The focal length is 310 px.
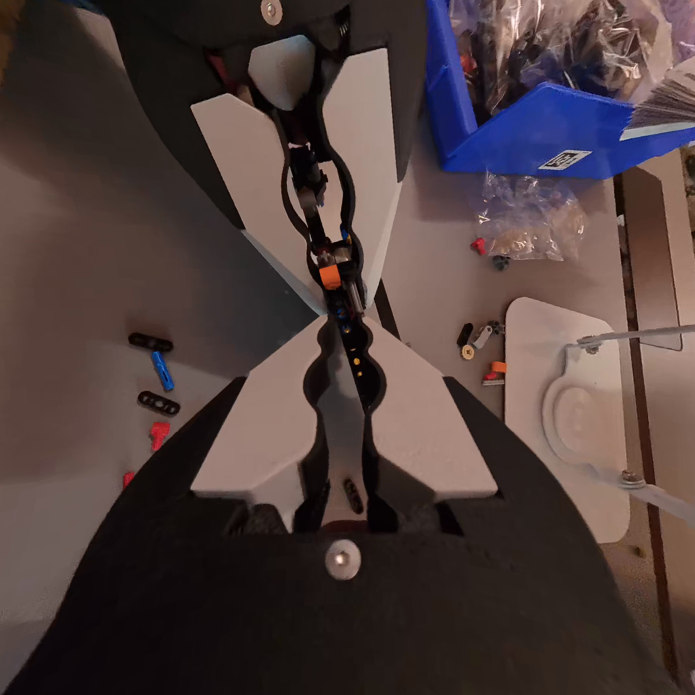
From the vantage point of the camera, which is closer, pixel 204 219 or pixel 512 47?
pixel 204 219

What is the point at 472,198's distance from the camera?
304mm

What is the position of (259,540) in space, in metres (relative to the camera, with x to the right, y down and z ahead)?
(-0.015, 0.032, 0.052)

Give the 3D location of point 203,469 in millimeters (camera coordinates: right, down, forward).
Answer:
(-31, 27, 67)

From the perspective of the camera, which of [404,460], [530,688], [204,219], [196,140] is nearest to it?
[530,688]

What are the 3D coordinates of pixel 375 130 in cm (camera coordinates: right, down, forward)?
(1.0, -7.9, 11.3)

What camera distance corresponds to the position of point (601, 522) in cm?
30.0

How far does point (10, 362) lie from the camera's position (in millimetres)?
162

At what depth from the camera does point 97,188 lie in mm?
189

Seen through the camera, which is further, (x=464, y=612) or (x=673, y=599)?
(x=673, y=599)

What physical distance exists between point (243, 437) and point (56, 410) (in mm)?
162

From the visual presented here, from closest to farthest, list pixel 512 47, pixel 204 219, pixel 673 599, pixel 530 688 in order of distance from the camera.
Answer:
pixel 530 688 → pixel 204 219 → pixel 512 47 → pixel 673 599

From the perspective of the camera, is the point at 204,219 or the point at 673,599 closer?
the point at 204,219

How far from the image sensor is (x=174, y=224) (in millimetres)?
202

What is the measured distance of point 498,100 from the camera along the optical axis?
0.846 ft

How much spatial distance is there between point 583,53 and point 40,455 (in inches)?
16.64

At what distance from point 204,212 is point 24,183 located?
0.307ft

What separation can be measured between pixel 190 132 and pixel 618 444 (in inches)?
17.25

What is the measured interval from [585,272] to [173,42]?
16.48 inches

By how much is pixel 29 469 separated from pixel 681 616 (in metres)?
0.587

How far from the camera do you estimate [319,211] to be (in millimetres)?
244

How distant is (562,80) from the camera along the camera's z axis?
0.758 ft

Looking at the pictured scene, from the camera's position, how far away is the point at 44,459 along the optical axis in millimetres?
162
